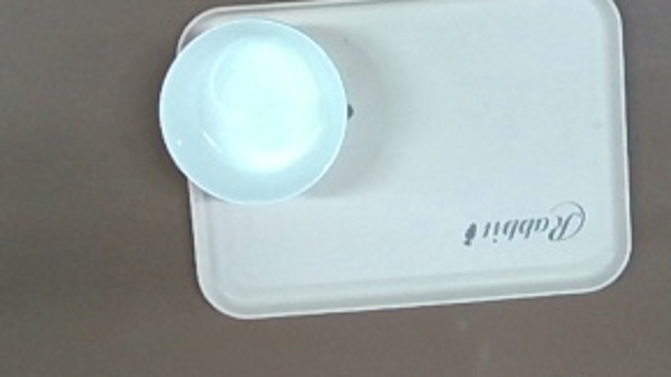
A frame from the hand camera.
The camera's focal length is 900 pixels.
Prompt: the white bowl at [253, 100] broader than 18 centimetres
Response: Nope.

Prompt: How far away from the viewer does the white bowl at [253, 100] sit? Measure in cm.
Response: 60.2 centimetres.

